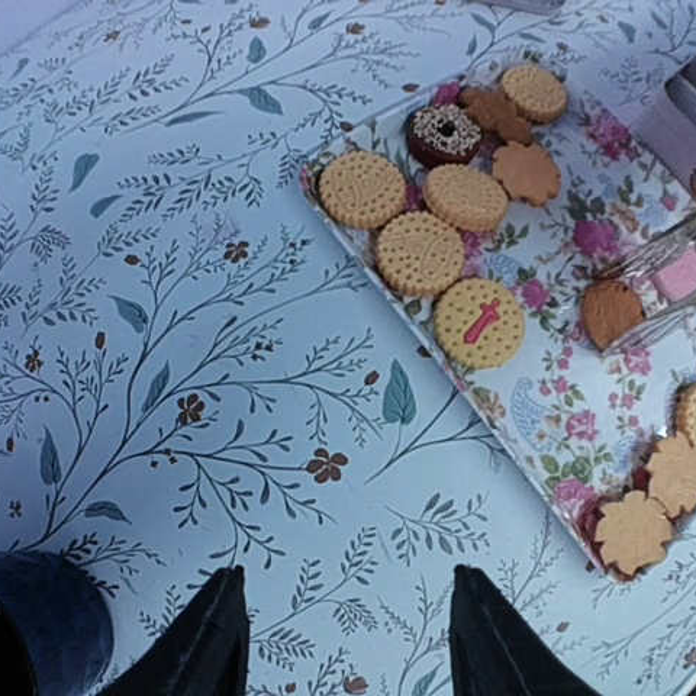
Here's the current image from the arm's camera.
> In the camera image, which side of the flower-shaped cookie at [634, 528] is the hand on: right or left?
left
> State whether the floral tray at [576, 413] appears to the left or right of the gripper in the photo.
right
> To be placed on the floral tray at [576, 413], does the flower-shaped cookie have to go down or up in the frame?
up
